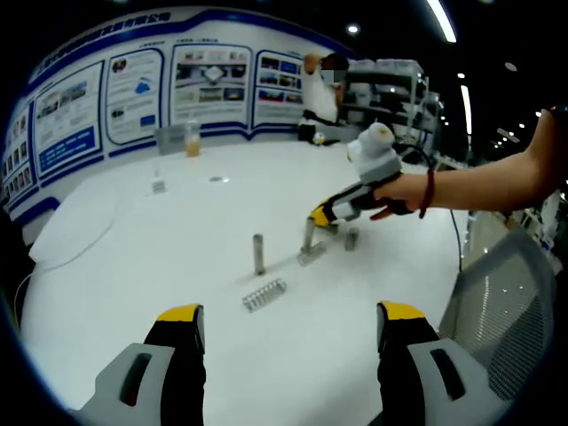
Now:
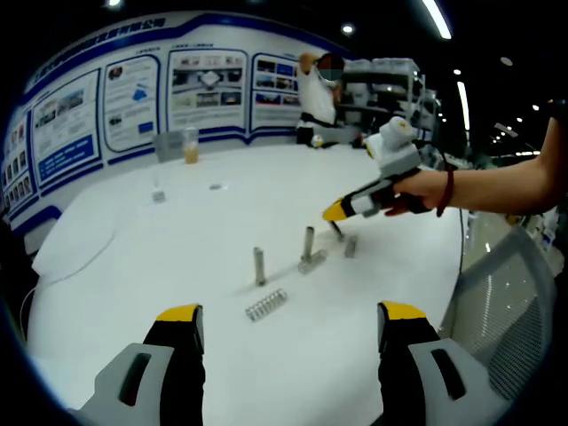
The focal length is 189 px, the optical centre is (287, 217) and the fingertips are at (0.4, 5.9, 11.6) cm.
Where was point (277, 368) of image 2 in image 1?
[275, 361]
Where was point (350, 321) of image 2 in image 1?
[349, 315]
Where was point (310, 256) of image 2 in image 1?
[310, 248]
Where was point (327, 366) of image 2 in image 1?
[326, 360]
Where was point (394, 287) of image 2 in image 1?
[393, 283]
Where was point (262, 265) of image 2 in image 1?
[261, 255]
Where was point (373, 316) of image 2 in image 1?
[372, 314]
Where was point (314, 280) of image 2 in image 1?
[314, 272]
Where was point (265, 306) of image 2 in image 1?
[263, 295]
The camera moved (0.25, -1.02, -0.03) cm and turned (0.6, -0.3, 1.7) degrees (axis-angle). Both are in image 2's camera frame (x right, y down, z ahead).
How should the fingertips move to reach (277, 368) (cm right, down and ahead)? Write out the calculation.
Match in image 1: (275, 361)
Lens distortion: too large to triangulate
Depth: about 14.0 cm
Right of the camera: about -1.0 cm
Down from the camera: about 14.8 cm
From the fingertips = (right, down, depth) - fingertips = (-1.0, 14.8, 14.0) - (0.4, 5.9, 11.6) = (-1.4, 8.9, 2.4) cm
Would closing now pinch that exact spot? no
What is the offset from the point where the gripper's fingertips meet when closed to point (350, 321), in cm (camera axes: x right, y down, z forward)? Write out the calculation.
Match in image 1: (349, 315)
Lens distortion: too large to triangulate
Depth: about 18.9 cm
Right of the camera: about 7.3 cm
Down from the camera: about 12.3 cm
From the fingertips = (right, down, depth) - fingertips = (7.3, 12.3, 18.9) - (0.4, 5.9, 11.6) = (6.9, 6.4, 7.3) cm
Would closing now pinch that exact spot? no
